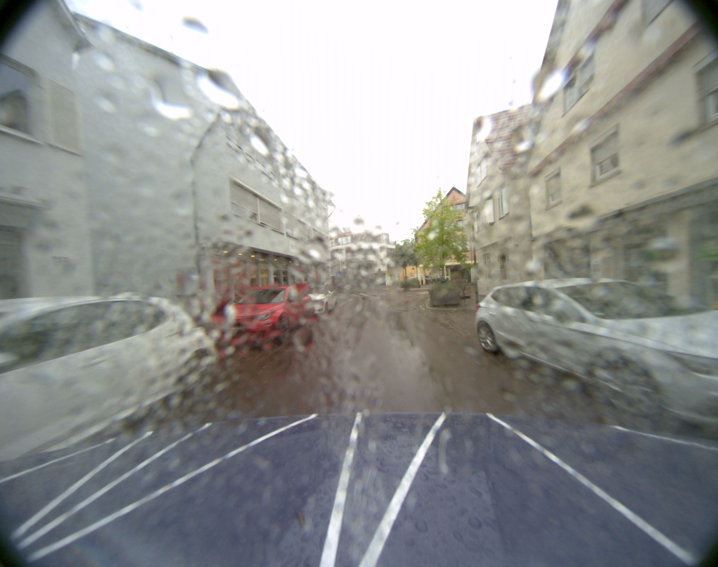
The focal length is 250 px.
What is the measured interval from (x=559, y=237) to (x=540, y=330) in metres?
7.68

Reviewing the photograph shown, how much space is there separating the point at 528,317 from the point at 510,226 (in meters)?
10.8

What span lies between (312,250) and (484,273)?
1279 cm

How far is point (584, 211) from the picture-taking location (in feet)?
26.8

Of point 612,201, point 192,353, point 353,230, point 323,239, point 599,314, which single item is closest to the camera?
point 192,353

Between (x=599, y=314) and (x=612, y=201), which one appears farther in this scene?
(x=612, y=201)

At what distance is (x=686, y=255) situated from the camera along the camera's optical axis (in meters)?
5.20

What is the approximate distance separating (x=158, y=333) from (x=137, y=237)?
9.33 metres

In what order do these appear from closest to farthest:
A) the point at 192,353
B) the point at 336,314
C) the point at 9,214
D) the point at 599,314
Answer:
the point at 192,353 → the point at 599,314 → the point at 9,214 → the point at 336,314

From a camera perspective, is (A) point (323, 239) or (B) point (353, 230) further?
(B) point (353, 230)

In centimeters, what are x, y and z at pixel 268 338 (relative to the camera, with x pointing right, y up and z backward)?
(-219, -125, -604)

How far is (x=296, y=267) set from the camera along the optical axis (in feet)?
60.1

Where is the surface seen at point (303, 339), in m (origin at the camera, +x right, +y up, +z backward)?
(-1.74, -1.63, -7.71)

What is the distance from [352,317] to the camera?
12.0 m

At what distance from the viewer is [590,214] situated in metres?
7.90

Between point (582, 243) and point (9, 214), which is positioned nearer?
point (9, 214)

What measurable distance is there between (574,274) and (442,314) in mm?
5289

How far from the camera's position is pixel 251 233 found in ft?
36.6

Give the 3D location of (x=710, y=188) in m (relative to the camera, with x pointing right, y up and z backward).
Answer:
(6.55, 1.82, -4.73)

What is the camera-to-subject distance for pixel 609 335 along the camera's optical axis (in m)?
2.85

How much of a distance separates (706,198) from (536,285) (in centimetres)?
743

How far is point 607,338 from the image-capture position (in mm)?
2843

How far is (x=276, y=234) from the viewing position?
13390 millimetres
